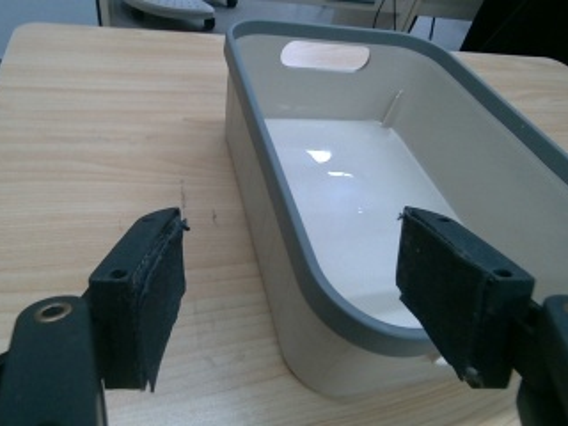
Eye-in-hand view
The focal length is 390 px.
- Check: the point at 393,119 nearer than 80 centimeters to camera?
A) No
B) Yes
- B
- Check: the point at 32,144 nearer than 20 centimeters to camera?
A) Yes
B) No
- B
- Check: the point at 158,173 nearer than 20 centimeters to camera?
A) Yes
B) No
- B
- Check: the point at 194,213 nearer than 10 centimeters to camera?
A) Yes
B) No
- B
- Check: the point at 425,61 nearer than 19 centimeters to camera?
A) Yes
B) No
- B
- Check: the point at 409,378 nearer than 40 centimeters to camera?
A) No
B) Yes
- B
